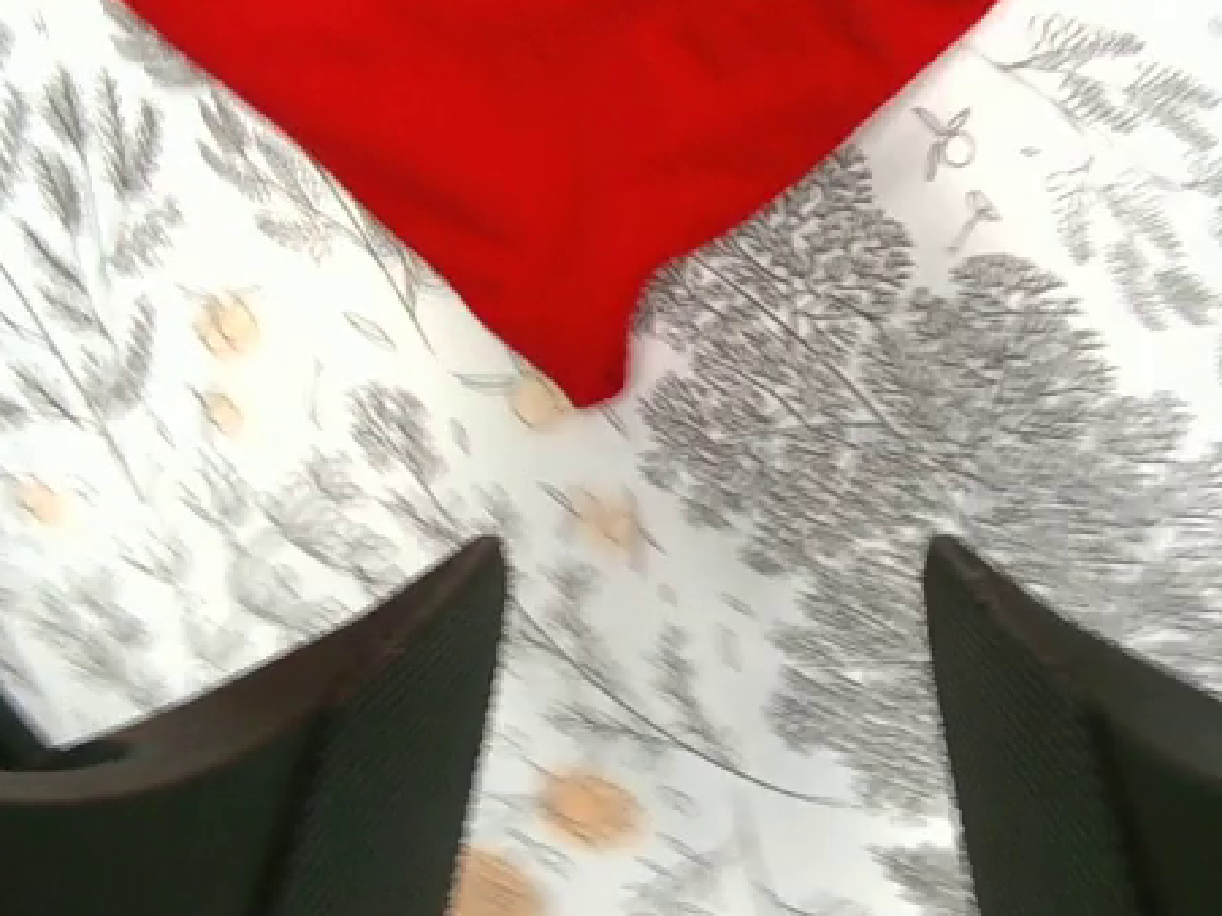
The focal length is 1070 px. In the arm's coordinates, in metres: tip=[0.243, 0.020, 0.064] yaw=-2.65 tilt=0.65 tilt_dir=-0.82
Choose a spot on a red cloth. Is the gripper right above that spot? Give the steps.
Red cloth: at (567, 4)
Going straight down, the gripper lands at: (773, 446)
Gap right in the picture: about -0.035 m
Gap up in the picture: about 0.080 m
Picture right, in the arm's axes = (cos(yaw), sin(yaw)) = (cos(-2.65), sin(-2.65)) = (-0.882, -0.472)
Picture up, in the arm's axes = (-sin(yaw), cos(yaw)) = (0.472, -0.882)
Move = gap right * picture right + gap up * picture up = -0.035 * (-0.882, -0.472) + 0.080 * (0.472, -0.882) = (0.069, -0.054) m
Target = tip + move = (0.243, 0.020) + (0.069, -0.054) = (0.312, -0.034) m
Length of the move = sqrt(0.069^2 + (-0.054)^2) = 0.088 m
Lined up (within 0.02 m)? 0.088 >= 0.02, so no
